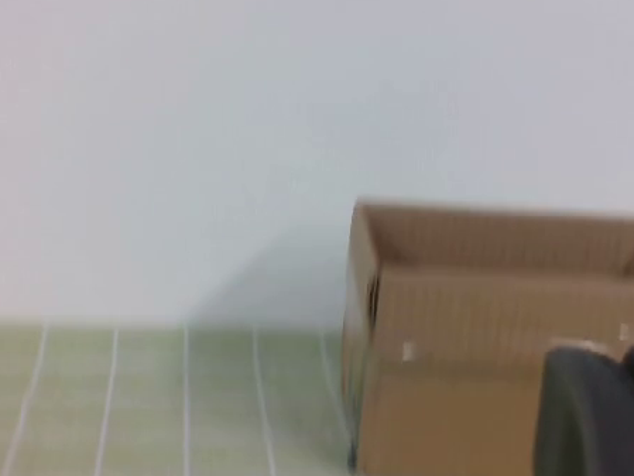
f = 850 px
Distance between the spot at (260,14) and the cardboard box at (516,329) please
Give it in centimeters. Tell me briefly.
That's roughly 25.5 cm.
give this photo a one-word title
box
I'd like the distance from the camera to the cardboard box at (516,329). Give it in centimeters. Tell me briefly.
Estimated at 43.8 cm.
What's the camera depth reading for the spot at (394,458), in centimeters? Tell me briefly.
Approximately 47.2 cm.
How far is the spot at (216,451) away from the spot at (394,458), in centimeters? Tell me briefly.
Looks like 10.2 cm.
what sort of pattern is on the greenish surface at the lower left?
pale, thin lines
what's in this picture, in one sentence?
a blurry shot of an open brown cardboard box on a greenish surface with pale lines, in front of a plain white background, with something dark poking in at the lower right.
